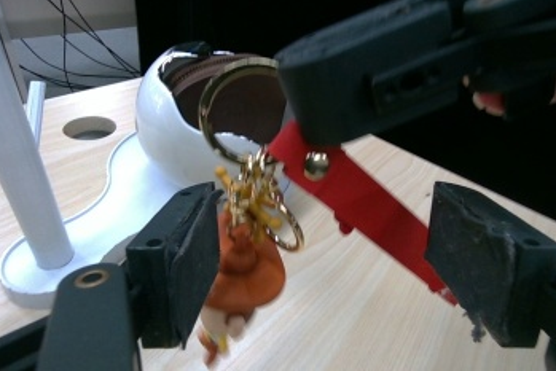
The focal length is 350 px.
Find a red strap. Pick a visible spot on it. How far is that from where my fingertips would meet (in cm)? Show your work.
Where the fingertips would meet: pixel (325, 203), depth ≈ 11.4 cm
Red strap: pixel (357, 199), depth ≈ 10.9 cm
Forward = object depth − fingertip depth = 10.9 − 11.4 = -0.5 cm
Right of the fingertips ≈ 1.0 cm
Down from the fingertips ≈ -0.1 cm
Straight-line distance = √(forward² + right² + down²) = √((-0.5)² + 1.0² + (-0.1)²) = 1.1 cm
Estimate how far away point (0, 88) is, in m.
0.15
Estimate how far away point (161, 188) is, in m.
0.29
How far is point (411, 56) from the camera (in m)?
0.08
